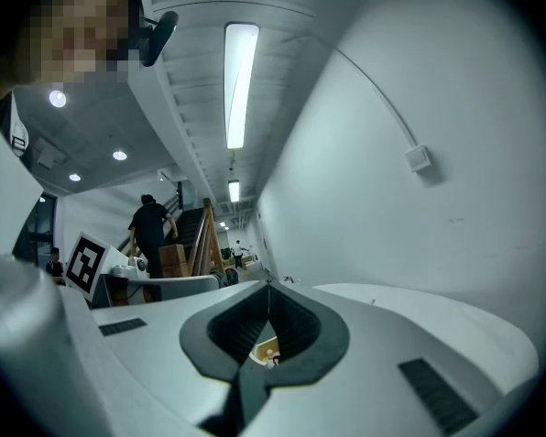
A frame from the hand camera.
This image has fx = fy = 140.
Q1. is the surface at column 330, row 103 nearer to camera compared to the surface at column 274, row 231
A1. yes

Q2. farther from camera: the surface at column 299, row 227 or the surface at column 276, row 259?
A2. Between the surface at column 299, row 227 and the surface at column 276, row 259, the object deeper in the scene is the surface at column 276, row 259.

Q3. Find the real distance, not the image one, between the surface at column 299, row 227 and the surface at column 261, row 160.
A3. The actual distance between the surface at column 299, row 227 and the surface at column 261, row 160 is close to 144cm.

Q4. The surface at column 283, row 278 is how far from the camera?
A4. Measured from the camera, the surface at column 283, row 278 is 270cm away.

